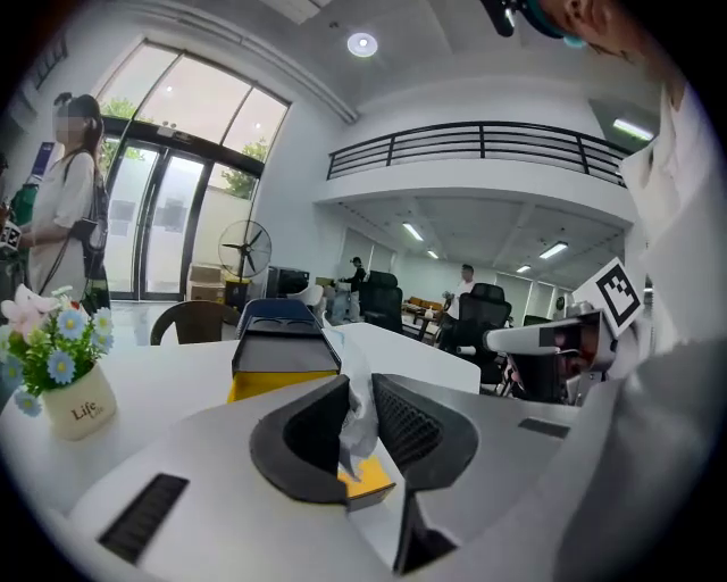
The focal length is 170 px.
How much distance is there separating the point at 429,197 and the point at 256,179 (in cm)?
274.4

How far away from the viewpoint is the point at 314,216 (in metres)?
3.03

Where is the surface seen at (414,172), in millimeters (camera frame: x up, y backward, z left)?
(1511, -1882, -697)

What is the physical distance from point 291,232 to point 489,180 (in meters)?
2.93

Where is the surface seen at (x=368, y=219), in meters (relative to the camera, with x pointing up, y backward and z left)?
(1.755, -4.087, -0.225)

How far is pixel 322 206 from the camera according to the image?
3097 mm

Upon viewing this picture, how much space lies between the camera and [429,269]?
5.11 m

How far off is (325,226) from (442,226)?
2415 millimetres

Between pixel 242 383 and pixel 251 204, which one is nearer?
pixel 242 383

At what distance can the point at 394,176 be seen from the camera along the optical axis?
6.661ft

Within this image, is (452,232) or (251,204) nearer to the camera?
(251,204)

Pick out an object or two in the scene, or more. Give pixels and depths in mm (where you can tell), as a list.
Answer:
- wad (358, 412)
- box (278, 356): 288 mm

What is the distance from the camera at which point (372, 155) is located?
2375mm

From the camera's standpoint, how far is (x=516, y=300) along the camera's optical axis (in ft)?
12.70

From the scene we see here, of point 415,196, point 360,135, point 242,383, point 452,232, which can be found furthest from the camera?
point 452,232

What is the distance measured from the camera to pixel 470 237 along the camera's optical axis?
327.2 centimetres

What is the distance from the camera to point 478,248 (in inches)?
146.47

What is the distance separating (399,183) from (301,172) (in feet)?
5.83
